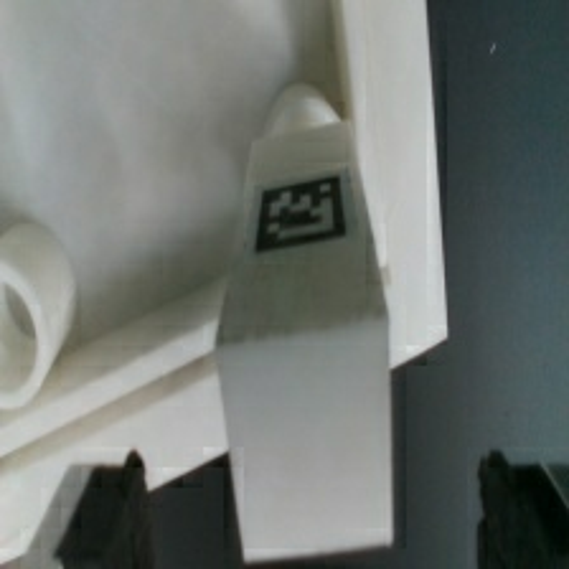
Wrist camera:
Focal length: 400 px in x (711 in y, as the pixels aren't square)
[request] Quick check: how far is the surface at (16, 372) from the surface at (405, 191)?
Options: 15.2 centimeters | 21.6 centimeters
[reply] 15.2 centimeters
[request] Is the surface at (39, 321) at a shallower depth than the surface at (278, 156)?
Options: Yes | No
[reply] No
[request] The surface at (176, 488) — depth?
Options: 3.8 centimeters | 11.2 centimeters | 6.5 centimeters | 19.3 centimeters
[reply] 19.3 centimeters
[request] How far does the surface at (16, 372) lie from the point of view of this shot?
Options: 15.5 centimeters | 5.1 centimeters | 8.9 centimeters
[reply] 15.5 centimeters
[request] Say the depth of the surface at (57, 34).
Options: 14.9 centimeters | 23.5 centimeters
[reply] 14.9 centimeters
